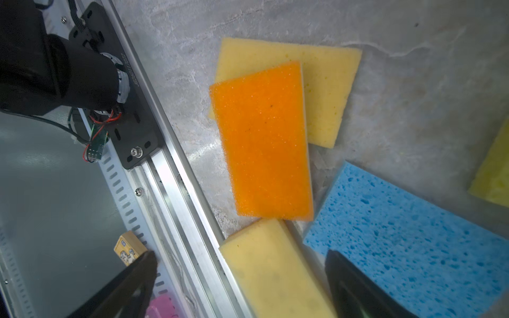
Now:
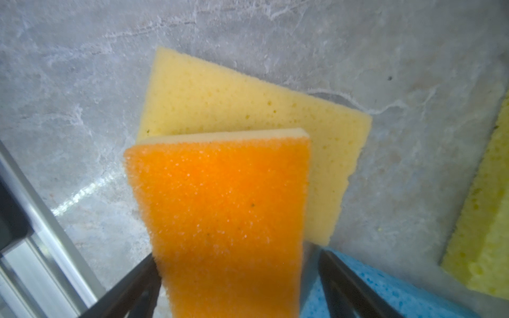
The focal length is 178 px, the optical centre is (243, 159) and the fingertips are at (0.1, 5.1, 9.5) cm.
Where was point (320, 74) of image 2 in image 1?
[351, 30]
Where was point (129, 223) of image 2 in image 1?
[214, 141]
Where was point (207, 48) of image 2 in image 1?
[269, 24]
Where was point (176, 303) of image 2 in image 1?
[233, 175]
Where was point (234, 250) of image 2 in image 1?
[264, 137]
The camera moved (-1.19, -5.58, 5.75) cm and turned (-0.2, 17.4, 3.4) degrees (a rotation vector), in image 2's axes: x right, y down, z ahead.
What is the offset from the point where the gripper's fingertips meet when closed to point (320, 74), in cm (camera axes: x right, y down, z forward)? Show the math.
In image 1: (351, 30)
Lens distortion: small
Corrected for the turn = (351, 30) rotated by (0.2, -17.4, -3.4) degrees = (280, 40)
Shift in x = 280 - 320 = -40 px
Pixels from centre = 280 - 243 = 37 px
Depth = (focal length * move right - pixels from centre * move ahead) / shift = (178 * (-1.19) - 37 * 5.75) / (-40) = (-211.82 - 212.75) / (-40) = -424.57 / (-40) = 10.6 cm
Right of the camera ~ 4.6 cm
Down from the camera ~ -4.7 cm
From the fingertips = (right, down, depth) - fingertips = (4.6, -4.7, 10.6) - (0.1, 5.1, 9.5) = (4.5, -9.8, 1.1) cm
Would closing now pinch that exact spot? no
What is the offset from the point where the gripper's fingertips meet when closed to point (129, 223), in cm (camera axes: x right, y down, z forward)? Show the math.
In image 1: (214, 141)
Lens distortion: small, but non-square pixels can throw off triangulation
Estimated depth ~ 12.1 cm
Right of the camera ~ -7.7 cm
Down from the camera ~ 4.1 cm
From the fingertips = (right, down, depth) - fingertips = (-7.7, 4.1, 12.1) - (0.1, 5.1, 9.5) = (-7.8, -1.0, 2.6) cm
Would closing now pinch that exact spot? no
